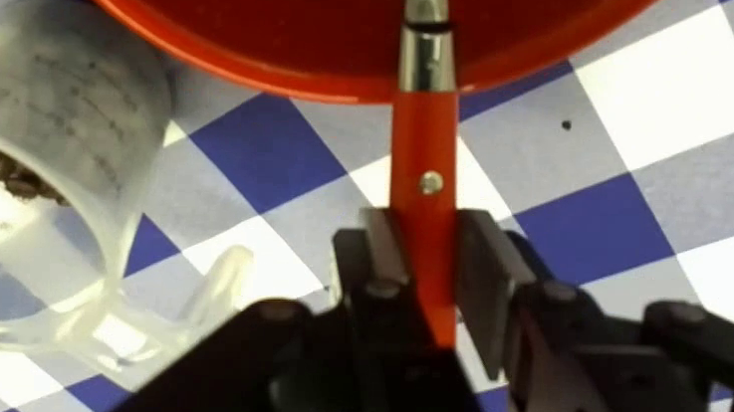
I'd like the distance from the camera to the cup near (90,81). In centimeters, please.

19.0 centimeters

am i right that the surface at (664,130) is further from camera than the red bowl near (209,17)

yes

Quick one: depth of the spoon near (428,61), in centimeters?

15.9 centimeters

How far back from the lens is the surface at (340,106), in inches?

9.4 inches

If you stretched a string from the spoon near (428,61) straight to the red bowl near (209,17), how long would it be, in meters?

0.056 meters

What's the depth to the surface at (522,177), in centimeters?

25.2 centimeters

